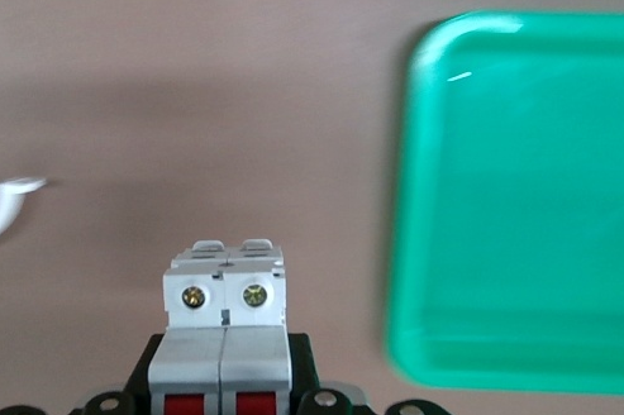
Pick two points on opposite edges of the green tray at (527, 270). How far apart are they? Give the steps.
Actual span ≈ 26.3 cm
Edges: (525, 388), (534, 13)
Span in pixels = sqrt((534 - 525)^2 + (388 - 13)^2) = 375 px
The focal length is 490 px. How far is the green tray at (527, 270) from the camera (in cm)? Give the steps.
Depth = focal length * actual span / span in pixels = 490 * 26.3 / 375 = 34.4 cm
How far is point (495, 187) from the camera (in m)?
0.350
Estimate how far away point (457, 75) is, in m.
0.333
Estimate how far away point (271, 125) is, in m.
0.344
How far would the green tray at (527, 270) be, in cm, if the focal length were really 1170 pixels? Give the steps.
Depth = focal length * actual span / span in pixels = 1170 * 26.3 / 375 = 82.1 cm
